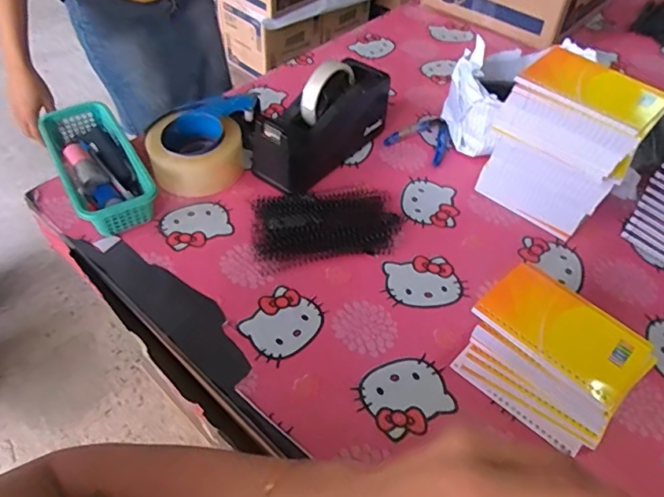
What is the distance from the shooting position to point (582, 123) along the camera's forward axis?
52.1 cm

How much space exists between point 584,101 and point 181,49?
3.298 feet

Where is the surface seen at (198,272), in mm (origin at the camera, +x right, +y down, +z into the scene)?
(-148, 27, 586)

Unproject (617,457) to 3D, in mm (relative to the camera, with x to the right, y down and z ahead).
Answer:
(253, 186, 467)

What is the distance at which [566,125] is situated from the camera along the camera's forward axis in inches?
21.10

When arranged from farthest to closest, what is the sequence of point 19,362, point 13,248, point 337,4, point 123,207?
1. point 337,4
2. point 13,248
3. point 19,362
4. point 123,207

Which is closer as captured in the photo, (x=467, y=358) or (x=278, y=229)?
(x=467, y=358)

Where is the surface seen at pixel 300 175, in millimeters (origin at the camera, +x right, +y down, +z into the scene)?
(-40, -93, 672)

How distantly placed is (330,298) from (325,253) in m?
0.061

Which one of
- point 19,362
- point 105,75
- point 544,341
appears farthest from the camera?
point 19,362

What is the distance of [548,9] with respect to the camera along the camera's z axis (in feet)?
3.019

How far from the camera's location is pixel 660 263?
0.619 meters

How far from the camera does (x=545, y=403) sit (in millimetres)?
475

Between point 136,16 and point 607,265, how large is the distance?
1049mm

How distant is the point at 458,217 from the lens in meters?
0.662

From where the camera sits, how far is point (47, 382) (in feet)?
4.866

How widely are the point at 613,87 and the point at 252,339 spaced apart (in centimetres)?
44.8

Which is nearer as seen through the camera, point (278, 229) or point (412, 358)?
point (412, 358)

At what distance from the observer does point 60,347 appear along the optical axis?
1527mm

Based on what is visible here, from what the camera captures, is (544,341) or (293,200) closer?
(544,341)

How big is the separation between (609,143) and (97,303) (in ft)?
4.932

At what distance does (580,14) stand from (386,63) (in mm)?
399

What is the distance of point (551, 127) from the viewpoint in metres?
0.549
